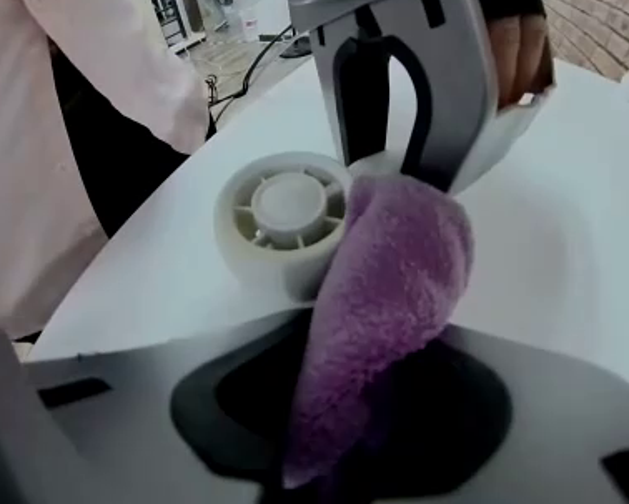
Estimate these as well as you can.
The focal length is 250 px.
Query: What's the range from the camera to the fan located at (285, 217)? Report lengths in mm.
Result: 115
Query: camera to the point at (288, 271) distance pls
Report lengths in mm.
Result: 109
Query: How far from the camera would you say the point at (446, 93) is? Report lengths in mm.
Result: 57
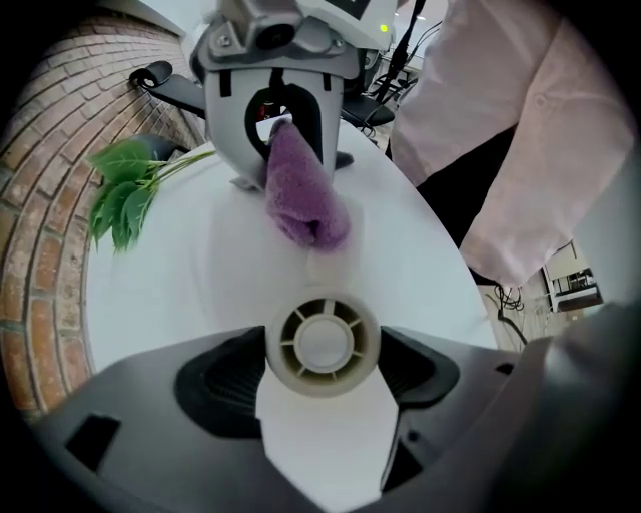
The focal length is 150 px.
Query: What's the range from the camera to the point at (252, 230)? Report lengths in mm.
Result: 142
Query: camera to the point at (361, 250) distance pls
Report lengths in mm.
Result: 143
Query: How far from the camera would you say the point at (317, 131) is? Report lengths in mm.
Result: 91
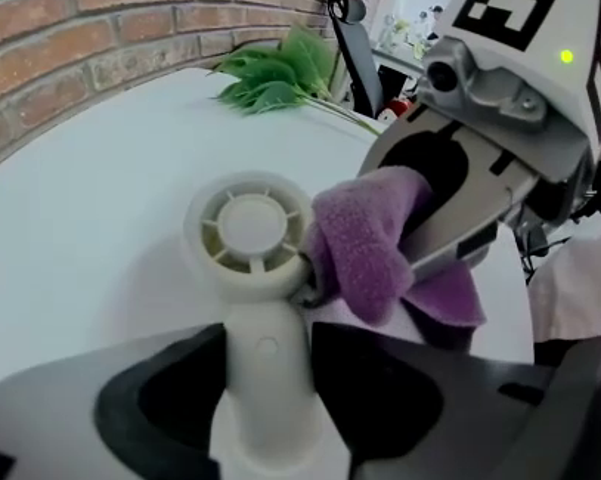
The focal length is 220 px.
Query: What's the range from the camera to the point at (64, 247)? Report lengths in mm.
Result: 107
Query: camera to the cloth located at (372, 245) distance pls
Report lengths in mm.
Result: 81
Query: How far from the camera would you say the point at (237, 226) is? Report lengths in mm.
Result: 94
